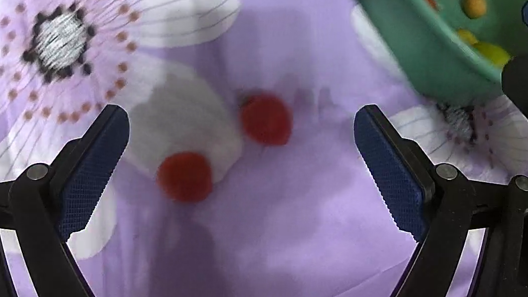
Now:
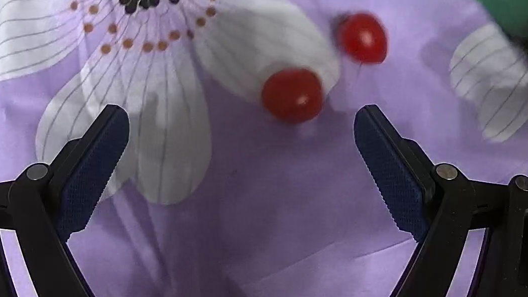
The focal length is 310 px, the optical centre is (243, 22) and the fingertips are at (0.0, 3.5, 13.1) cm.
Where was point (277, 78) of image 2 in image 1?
[171, 160]
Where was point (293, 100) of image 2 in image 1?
[184, 182]
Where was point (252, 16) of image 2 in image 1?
[159, 90]
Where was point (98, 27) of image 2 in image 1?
[21, 94]
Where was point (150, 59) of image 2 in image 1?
[65, 129]
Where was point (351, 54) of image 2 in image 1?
[253, 135]
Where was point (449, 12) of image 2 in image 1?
[366, 91]
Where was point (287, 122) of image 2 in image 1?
[180, 200]
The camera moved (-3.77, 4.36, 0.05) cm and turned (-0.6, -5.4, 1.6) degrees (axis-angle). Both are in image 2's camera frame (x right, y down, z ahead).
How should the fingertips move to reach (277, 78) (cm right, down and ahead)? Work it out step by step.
Same point in image 1: (171, 160)
Lens distortion: too large to triangulate
Estimated depth ≈ 14.5 cm
Right of the camera = (x − centre x) × depth / focal length = (277 − 243) × 14.5 / 310 = 1.6 cm
Down from the camera = (y − centre y) × depth / focal length = (78 − 22) × 14.5 / 310 = 2.6 cm
From the fingertips = (right, down, depth) − fingertips = (1.6, 2.6, 14.5) − (0.0, 3.5, 13.1) = (1.6, -0.9, 1.4) cm
Between the fingers? no
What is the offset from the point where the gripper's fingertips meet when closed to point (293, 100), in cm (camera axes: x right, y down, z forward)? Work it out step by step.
Same point in image 1: (184, 182)
Lens distortion: too large to triangulate
Estimated depth ≈ 13.7 cm
Right of the camera = (x − centre x) × depth / focal length = (293 − 243) × 13.7 / 310 = 2.2 cm
Down from the camera = (y − centre y) × depth / focal length = (100 − 22) × 13.7 / 310 = 3.4 cm
From the fingertips = (right, down, depth) − fingertips = (2.2, 3.4, 13.7) − (0.0, 3.5, 13.1) = (2.2, -0.1, 0.6) cm
Between the fingers? maybe
